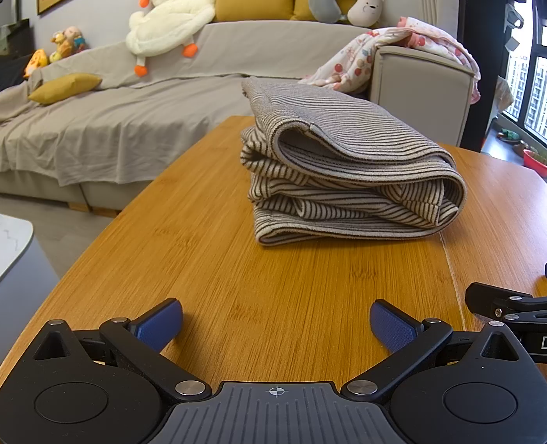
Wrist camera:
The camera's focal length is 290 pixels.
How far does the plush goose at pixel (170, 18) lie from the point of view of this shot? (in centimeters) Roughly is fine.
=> Around 114cm.
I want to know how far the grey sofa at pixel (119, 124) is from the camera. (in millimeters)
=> Around 803mm.
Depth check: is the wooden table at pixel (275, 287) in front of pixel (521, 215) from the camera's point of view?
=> Yes.
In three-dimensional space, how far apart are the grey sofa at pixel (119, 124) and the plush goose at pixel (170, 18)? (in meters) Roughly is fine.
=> Around 0.78m.
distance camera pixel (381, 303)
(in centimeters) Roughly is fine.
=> Around 14cm.
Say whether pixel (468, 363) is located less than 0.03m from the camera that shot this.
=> No.
